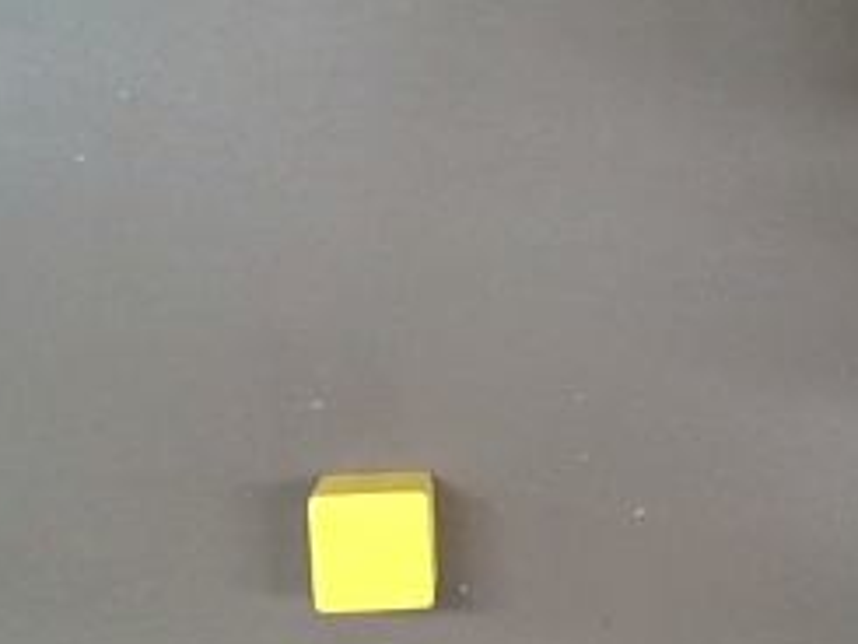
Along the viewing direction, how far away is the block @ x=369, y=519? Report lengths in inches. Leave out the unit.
21.9

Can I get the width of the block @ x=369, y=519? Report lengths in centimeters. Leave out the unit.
5.0

